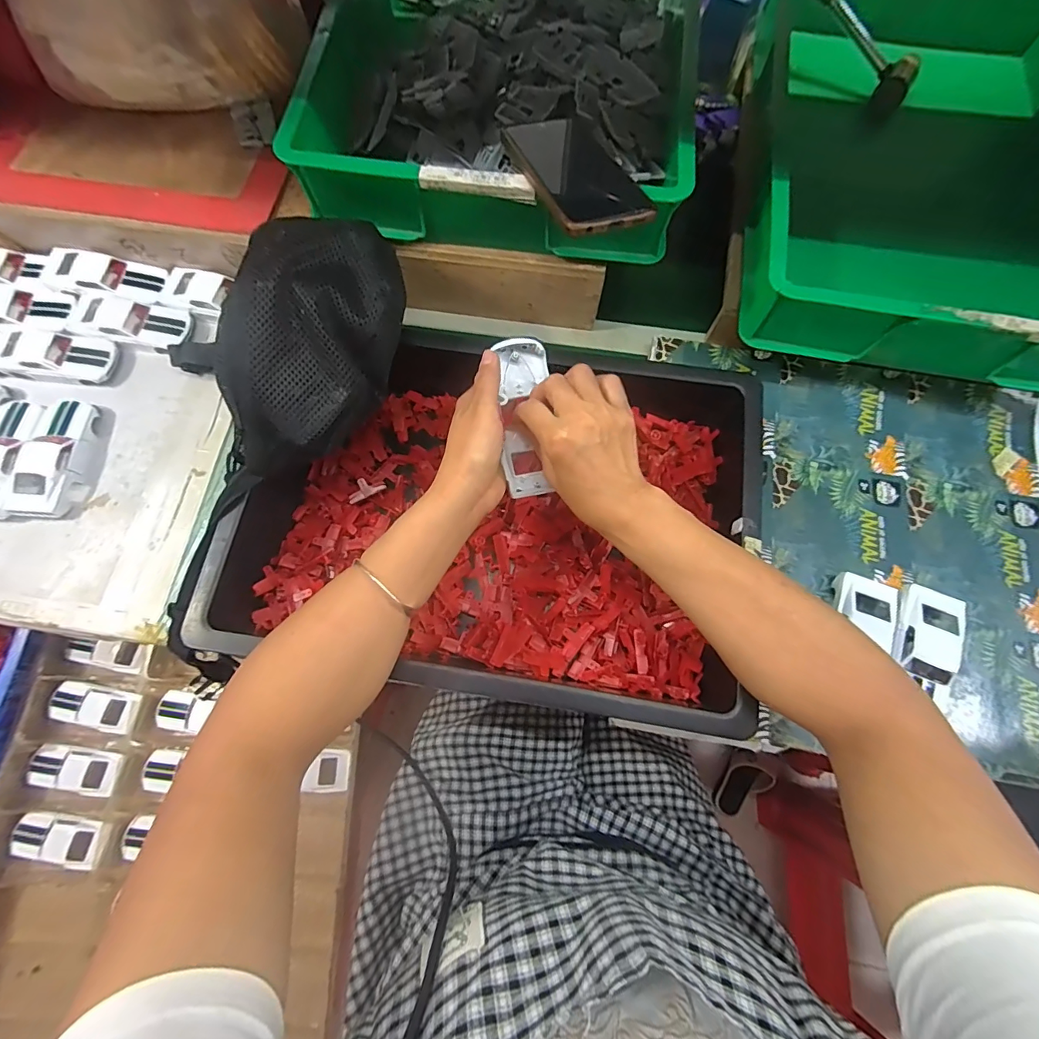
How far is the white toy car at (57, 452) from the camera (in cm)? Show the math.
Edges: (59, 401), (59, 519)
Physical span ~ 12.5 cm
Apparent span = 519 - 401 = 118 px
Focal length ~ 460 px
Depth = focal length * physical span / apparent span = 460 * 12.5 / 118 = 48.7 cm
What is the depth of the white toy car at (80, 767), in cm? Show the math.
Edges: (28, 764), (118, 777)
Physical span ~ 12.3 cm
Apparent span = sqrt((118 - 28)**2 + (777 - 764)**2) = 91 px
Depth = focal length * physical span / apparent span = 460 * 12.3 / 91 = 62.2 cm
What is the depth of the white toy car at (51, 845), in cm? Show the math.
Edges: (12, 830), (101, 848)
Physical span ~ 11.8 cm
Apparent span = sqrt((101 - 12)**2 + (848 - 830)**2) = 91 px
Depth = focal length * physical span / apparent span = 460 * 11.8 / 91 = 59.6 cm
